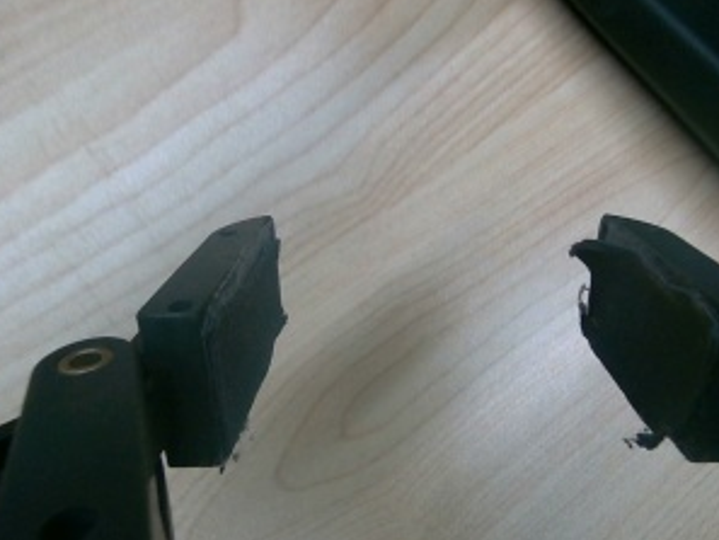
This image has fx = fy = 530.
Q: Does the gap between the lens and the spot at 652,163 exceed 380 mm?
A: no
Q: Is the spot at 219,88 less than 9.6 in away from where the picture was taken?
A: yes
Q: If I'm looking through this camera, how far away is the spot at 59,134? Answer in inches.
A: 6.3 in
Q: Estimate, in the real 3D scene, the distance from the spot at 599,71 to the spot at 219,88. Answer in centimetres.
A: 12.4 cm
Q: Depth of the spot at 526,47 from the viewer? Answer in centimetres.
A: 17.0 cm
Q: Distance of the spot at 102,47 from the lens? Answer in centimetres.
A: 16.5 cm
